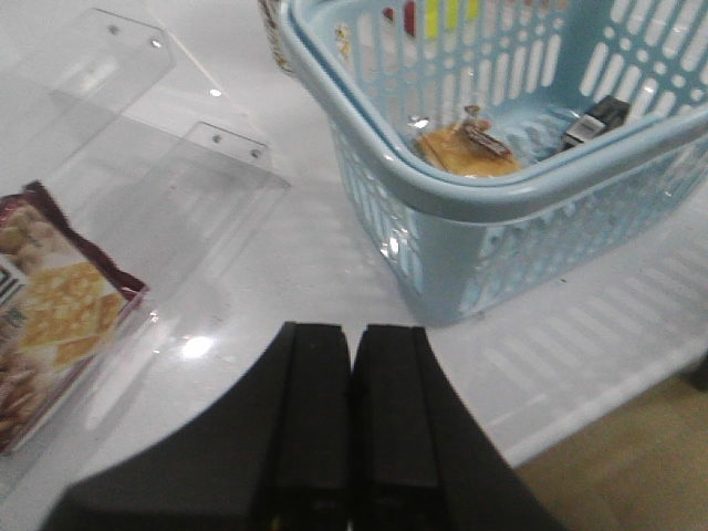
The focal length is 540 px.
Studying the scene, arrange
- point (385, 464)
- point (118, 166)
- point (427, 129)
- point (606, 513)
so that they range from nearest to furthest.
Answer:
point (385, 464) → point (427, 129) → point (118, 166) → point (606, 513)

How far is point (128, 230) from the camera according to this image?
489mm

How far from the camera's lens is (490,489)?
6.9cm

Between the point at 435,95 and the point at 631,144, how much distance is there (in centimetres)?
23.5

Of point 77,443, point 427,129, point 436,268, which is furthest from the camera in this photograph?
point 427,129

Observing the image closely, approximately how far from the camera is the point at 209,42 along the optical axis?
0.658 metres

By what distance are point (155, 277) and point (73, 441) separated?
0.449 feet

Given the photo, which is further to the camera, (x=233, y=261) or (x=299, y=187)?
(x=299, y=187)

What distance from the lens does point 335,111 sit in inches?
11.82

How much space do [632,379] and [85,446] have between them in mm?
384

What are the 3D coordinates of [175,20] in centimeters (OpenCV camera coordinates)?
(-22.6, -27.7, 68.8)

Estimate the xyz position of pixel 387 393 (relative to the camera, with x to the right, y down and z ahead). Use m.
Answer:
(0.005, 0.025, 0.088)

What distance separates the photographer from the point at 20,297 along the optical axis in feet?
1.130

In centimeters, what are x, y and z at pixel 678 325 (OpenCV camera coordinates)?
(24.3, 6.4, 41.1)

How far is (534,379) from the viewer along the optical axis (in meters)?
0.391

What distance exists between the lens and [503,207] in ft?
0.820

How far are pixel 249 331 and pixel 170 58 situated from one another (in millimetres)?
244

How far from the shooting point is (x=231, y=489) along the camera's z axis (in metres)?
0.064

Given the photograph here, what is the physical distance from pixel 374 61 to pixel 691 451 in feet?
3.639

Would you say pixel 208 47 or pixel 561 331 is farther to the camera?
pixel 208 47

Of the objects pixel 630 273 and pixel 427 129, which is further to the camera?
pixel 427 129

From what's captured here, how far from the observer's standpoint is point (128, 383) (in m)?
0.402

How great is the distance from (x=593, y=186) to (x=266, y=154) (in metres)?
0.336
